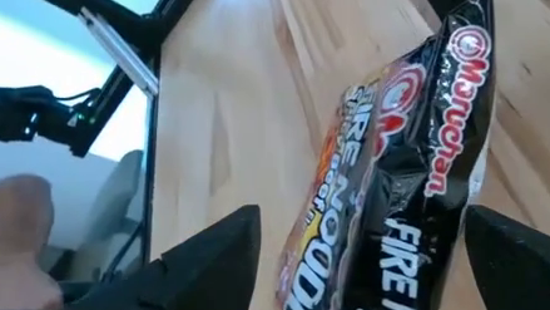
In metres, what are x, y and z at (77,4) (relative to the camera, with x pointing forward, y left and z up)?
(0.564, 0.256, 0.197)

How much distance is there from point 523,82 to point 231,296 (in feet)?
0.488

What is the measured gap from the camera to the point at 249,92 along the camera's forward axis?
352 millimetres

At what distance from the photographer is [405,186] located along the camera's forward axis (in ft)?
0.340

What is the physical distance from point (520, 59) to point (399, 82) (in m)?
0.086

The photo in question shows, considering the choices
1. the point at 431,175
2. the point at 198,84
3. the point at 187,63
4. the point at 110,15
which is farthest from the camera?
the point at 110,15

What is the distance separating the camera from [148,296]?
63mm

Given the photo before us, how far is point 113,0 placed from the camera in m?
0.580

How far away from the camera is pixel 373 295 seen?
105 millimetres

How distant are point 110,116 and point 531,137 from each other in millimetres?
692

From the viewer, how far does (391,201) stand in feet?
0.344

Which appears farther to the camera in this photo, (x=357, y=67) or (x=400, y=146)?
(x=357, y=67)

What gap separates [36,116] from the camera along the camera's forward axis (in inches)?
28.28

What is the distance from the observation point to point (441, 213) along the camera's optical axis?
101 millimetres

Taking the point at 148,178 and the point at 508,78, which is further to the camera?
the point at 148,178

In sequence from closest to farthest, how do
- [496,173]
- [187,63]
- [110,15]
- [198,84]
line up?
[496,173]
[198,84]
[187,63]
[110,15]

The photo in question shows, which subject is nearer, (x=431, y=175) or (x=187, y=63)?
(x=431, y=175)

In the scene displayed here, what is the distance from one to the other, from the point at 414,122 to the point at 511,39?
0.105 m

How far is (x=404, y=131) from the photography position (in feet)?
0.353

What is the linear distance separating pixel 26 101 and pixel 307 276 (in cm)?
71.1

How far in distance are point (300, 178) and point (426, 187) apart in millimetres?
158

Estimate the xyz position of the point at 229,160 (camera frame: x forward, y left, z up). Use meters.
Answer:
(0.339, 0.035, -0.004)

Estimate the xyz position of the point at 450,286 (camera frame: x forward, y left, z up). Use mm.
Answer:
(158, -71, -54)
